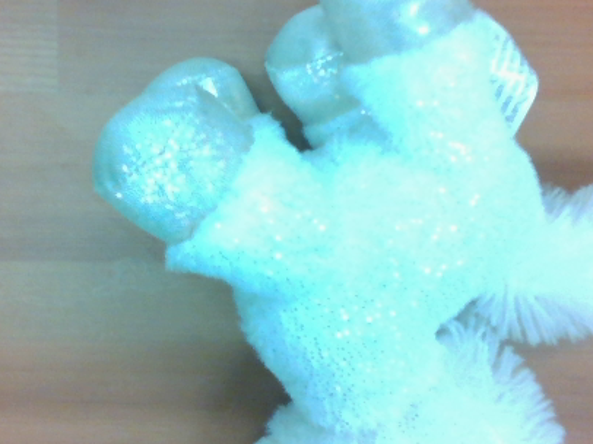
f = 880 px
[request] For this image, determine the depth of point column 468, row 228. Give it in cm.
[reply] Around 23 centimetres.
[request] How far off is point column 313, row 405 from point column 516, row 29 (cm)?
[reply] Just about 14 centimetres.
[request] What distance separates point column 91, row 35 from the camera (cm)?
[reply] The depth is 28 centimetres.
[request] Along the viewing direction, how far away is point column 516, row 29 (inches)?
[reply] Somewhere near 11 inches.
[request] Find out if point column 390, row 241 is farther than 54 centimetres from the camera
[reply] nope
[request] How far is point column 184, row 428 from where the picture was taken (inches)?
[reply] Its depth is about 11 inches.
